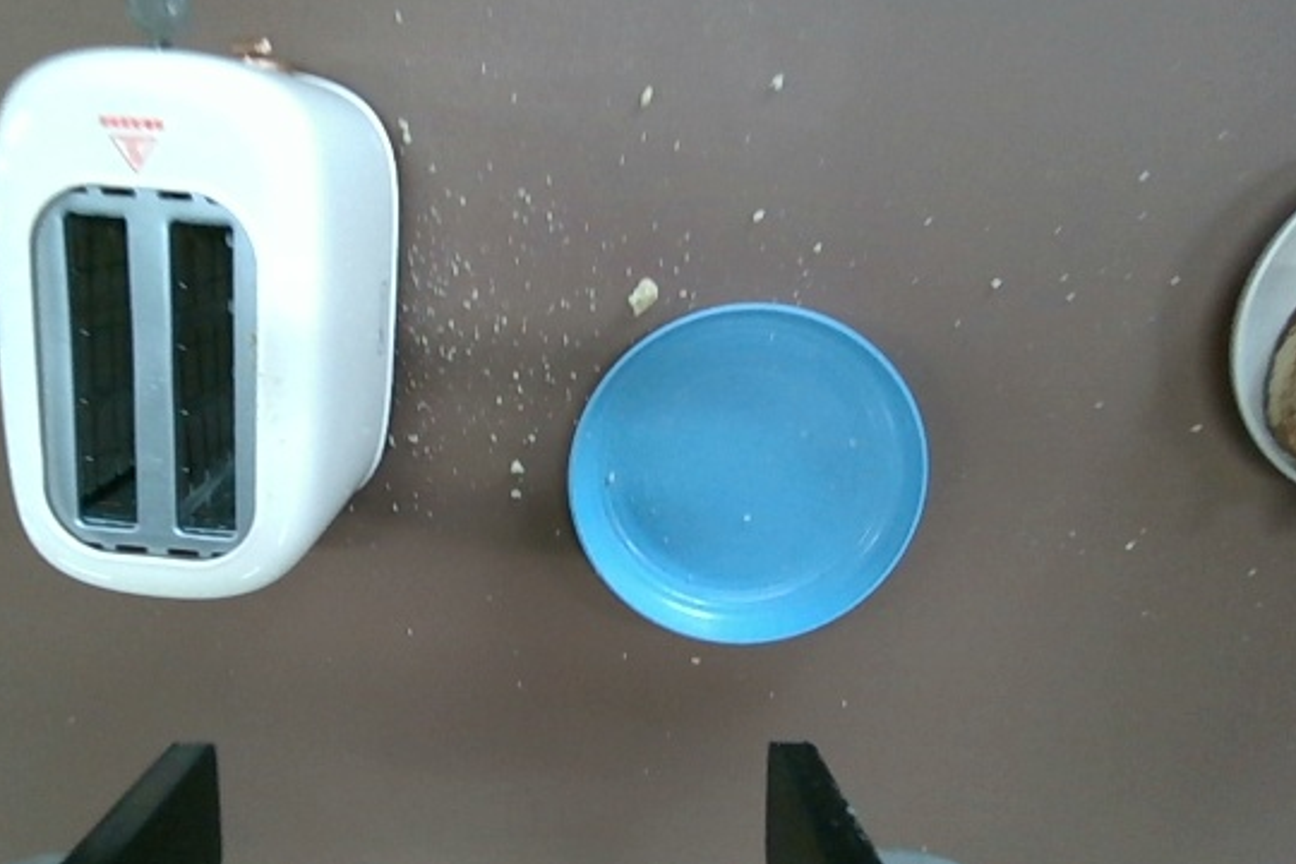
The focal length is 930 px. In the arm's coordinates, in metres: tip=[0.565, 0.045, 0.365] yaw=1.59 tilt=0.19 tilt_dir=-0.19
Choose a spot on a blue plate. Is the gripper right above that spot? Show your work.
Blue plate: pixel (747, 462)
Where the gripper would land: (562, 341)
Offset right in the picture ~ 0.105 m
Offset up in the picture ~ -0.069 m
Picture right, in the arm's axes = (cos(yaw), sin(yaw)) = (cos(1.59), sin(1.59)) = (-0.019, 1.000)
Picture up, in the arm's axes = (-sin(yaw), cos(yaw)) = (-1.000, -0.019)
Move = offset right * picture right + offset up * picture up = 0.105 * (-0.019, 1.000) + (-0.069) * (-1.000, -0.019) = (0.067, 0.106) m
Goal = tip + move = (0.565, 0.045) + (0.067, 0.106) = (0.632, 0.151) m
Length of the move = sqrt(0.067**2 + 0.106**2) = 0.125 m
Lined up (within 0.02 m)? 0.125 >= 0.02, so no
